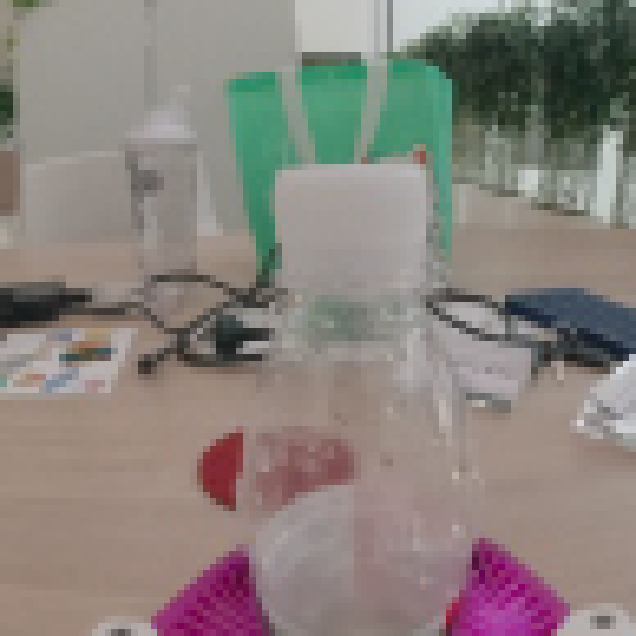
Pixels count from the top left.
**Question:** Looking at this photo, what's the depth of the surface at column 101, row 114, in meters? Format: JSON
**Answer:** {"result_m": 2.613}

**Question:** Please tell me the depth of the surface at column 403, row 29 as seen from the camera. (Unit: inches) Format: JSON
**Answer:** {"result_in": 225.3}

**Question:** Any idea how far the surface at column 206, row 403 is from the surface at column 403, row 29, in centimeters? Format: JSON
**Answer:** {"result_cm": 632.0}

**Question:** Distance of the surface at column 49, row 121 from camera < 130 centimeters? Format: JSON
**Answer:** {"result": false}

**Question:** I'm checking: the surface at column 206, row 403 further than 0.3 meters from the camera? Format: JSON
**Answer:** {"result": true}

